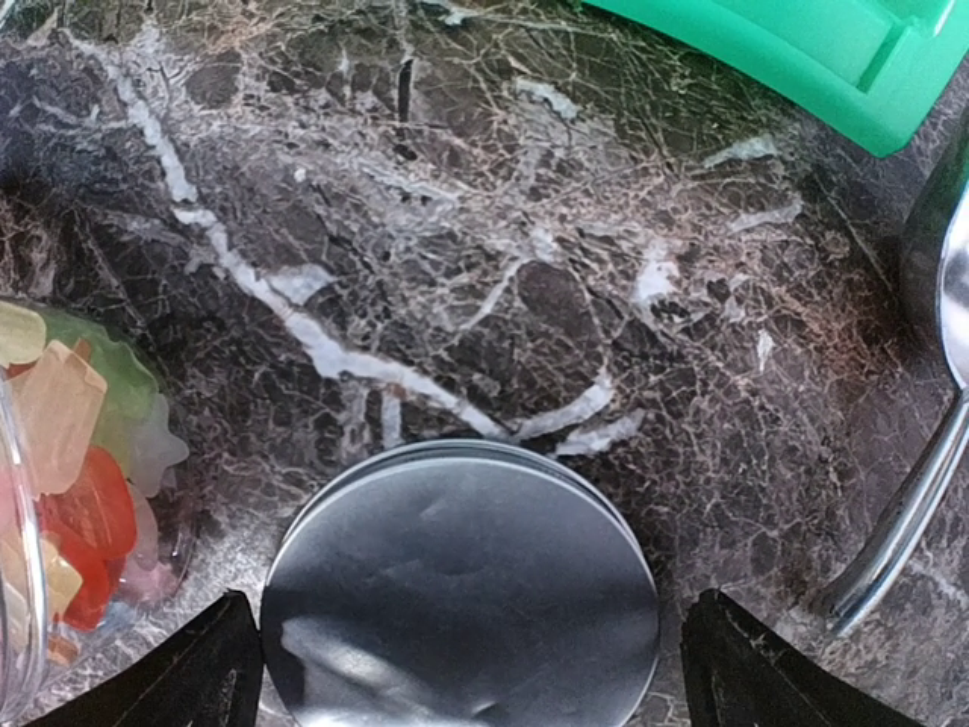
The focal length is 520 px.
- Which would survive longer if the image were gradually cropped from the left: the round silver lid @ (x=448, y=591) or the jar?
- the round silver lid
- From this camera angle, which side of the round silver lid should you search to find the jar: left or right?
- left
